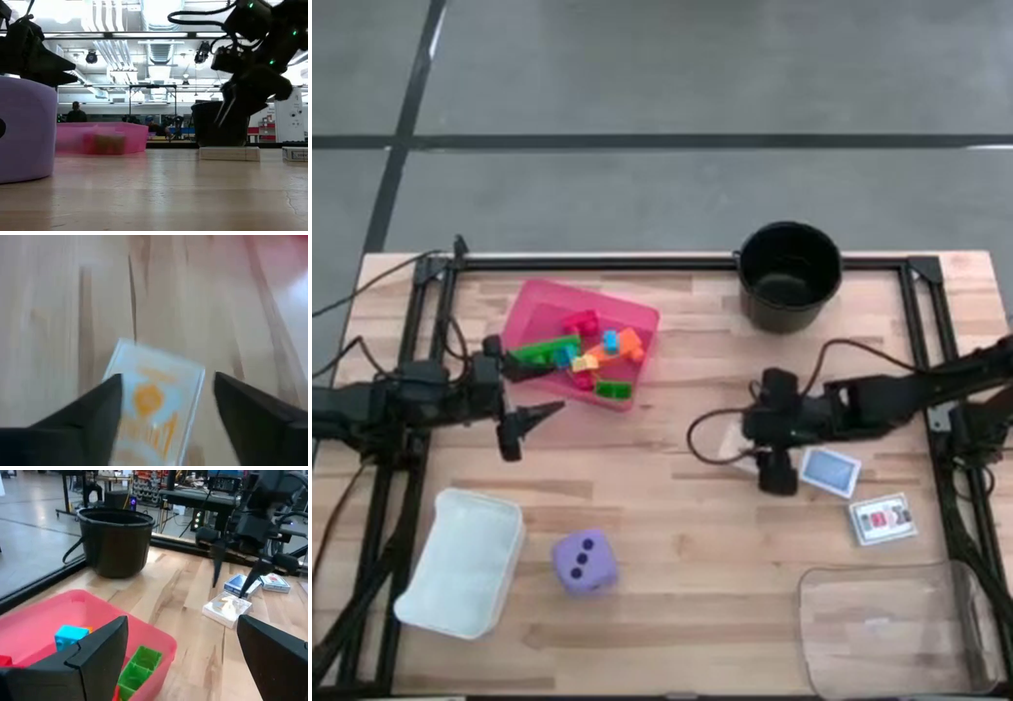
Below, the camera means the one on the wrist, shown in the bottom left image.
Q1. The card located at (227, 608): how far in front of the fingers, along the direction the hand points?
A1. 0.268m

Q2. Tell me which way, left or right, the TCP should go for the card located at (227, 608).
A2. right

